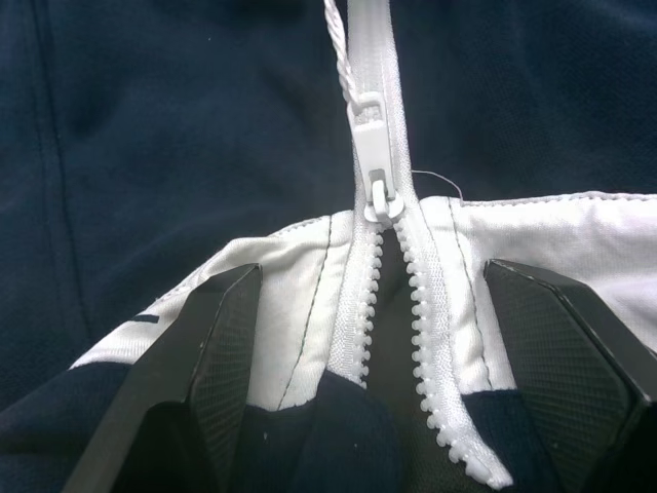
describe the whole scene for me a dark navy fabric item with a white band across it fills the view, with a white zipper running down the middle. the zipper is closed above the slider and its toothed edges spread apart below it. two black gripper fingers with textured pads reach in from the bottom, one on each side of the zipper.
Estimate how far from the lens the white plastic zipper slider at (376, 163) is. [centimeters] about 10.3 cm
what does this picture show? a close-up of a partly open white zipper on navy and white fabric, with a black gripper finger on either side.
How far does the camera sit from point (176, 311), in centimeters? about 9.4 cm
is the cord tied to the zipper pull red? no, the cord on the zipper pull is white.
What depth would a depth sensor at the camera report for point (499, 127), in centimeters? about 10.8 cm
